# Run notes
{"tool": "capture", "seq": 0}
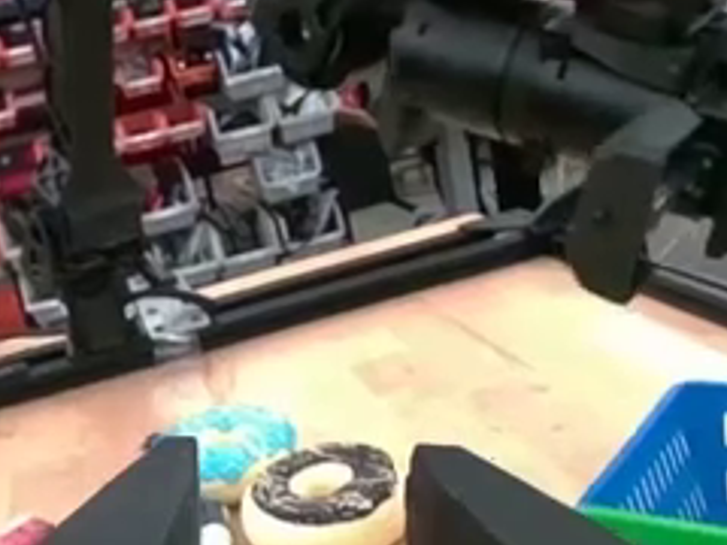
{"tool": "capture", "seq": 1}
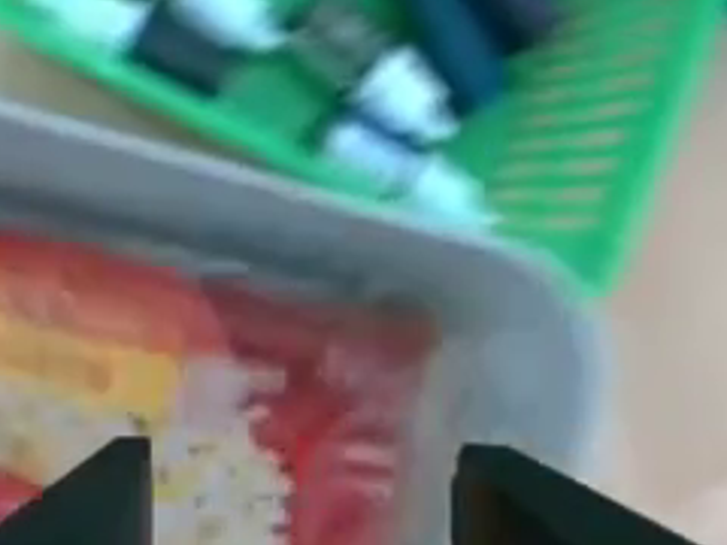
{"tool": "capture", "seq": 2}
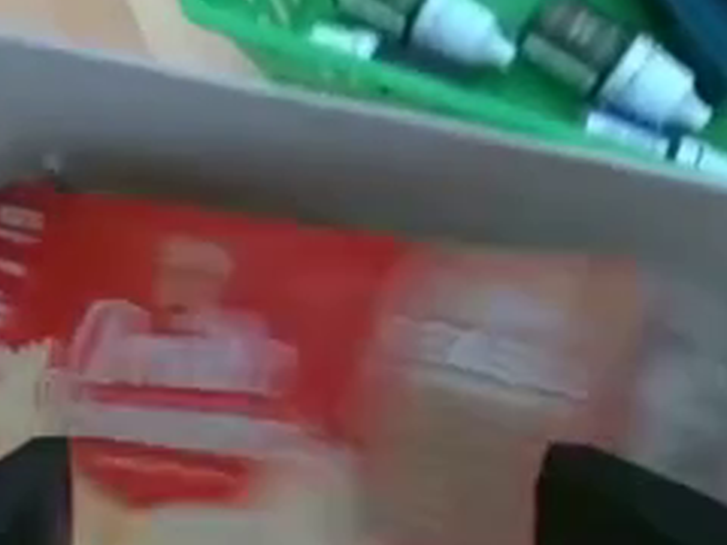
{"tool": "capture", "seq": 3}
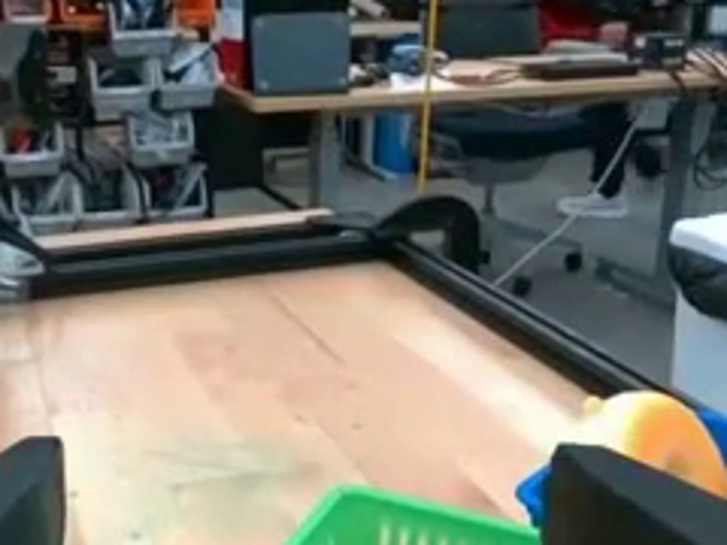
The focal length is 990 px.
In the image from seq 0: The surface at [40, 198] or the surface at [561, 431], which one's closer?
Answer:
The closer one is the surface at [561, 431].
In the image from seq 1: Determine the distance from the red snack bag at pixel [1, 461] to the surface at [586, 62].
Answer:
About 6.7 inches.
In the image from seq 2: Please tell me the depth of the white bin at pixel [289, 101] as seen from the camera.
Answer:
Estimated at 7.2 inches.
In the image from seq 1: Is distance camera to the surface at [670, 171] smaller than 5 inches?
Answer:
no
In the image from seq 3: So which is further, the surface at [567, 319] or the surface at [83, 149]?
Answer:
That's the surface at [567, 319].
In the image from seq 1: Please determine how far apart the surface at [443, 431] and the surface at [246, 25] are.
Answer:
Straight line: 4.1 inches.
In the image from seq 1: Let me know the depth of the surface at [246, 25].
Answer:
It's 9.1 inches away.
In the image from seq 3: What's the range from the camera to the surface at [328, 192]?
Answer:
The depth is 114.8 inches.
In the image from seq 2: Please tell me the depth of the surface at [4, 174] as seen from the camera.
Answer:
The camera is 8.3 inches from the surface at [4, 174].
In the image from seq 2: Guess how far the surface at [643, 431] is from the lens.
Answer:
Roughly 7.6 inches from the viewpoint.
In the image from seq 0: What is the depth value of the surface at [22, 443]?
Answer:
25.4 inches from the camera.
